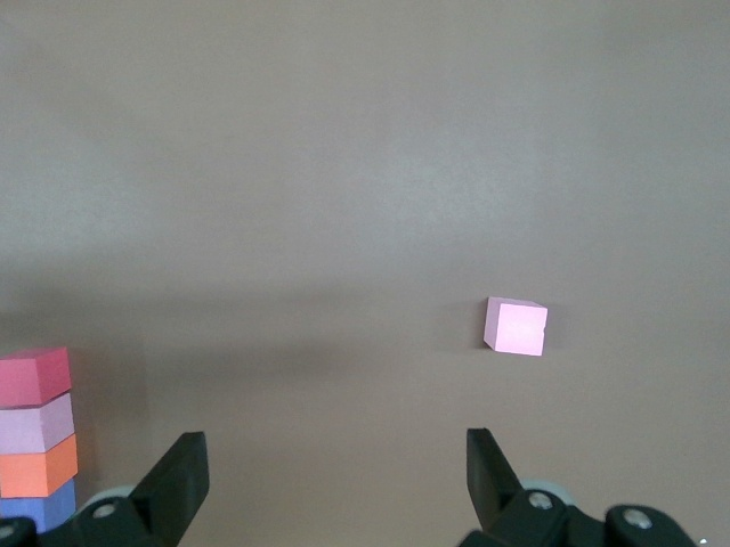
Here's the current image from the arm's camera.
Operator: how far is the orange block at (29, 475) from the bluish-purple block at (49, 512) in real life
Answer in mm. Roughly is fine.
Robot: 58 mm
